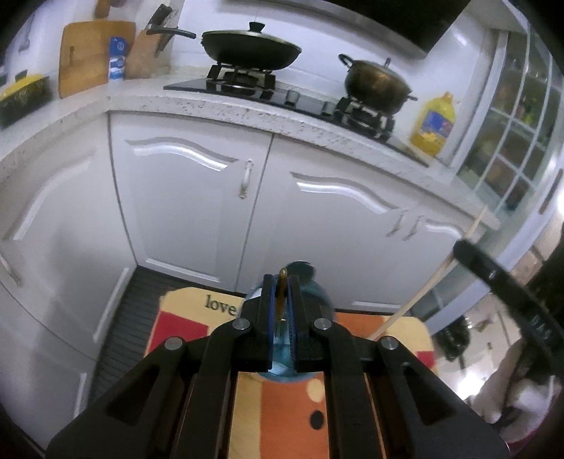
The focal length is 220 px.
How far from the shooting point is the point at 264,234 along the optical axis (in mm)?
641

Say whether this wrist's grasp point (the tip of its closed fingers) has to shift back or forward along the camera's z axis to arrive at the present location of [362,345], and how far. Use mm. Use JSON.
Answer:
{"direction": "back", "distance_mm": 61}

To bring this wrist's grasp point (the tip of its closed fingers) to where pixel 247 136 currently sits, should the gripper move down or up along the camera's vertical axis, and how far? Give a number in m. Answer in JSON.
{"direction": "up", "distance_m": 0.242}

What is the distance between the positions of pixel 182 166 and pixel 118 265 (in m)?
0.487

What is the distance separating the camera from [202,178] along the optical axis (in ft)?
1.695

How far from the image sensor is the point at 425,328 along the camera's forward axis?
41.3 cm

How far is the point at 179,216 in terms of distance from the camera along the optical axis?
0.609 metres

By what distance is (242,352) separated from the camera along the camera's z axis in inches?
2.70

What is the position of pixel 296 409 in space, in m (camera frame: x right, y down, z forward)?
(0.027, 0.271, 0.249)

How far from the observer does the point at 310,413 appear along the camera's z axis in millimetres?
246

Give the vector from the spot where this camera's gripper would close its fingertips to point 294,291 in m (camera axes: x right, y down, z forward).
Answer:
(0.008, -0.006, -0.028)

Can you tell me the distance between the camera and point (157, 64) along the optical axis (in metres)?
0.587

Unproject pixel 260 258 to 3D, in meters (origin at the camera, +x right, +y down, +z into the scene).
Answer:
(-0.062, 0.093, 0.720)

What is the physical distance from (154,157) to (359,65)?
0.662 meters

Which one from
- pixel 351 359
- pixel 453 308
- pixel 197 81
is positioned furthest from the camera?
pixel 453 308

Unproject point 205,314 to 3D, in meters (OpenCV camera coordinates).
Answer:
(-0.123, 0.140, 0.331)

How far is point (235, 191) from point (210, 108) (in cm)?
22.3

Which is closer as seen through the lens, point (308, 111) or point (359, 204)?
point (308, 111)

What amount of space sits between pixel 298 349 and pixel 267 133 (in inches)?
17.63

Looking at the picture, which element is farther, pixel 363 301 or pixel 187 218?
pixel 363 301

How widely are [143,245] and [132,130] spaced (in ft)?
1.489

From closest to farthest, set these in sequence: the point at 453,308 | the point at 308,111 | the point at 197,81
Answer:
1. the point at 308,111
2. the point at 197,81
3. the point at 453,308

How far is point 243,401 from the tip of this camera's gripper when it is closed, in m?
0.246

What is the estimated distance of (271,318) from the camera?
84mm

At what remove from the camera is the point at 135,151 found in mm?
459

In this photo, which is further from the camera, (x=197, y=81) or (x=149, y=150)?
(x=197, y=81)

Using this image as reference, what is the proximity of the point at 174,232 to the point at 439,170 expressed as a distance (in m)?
0.945
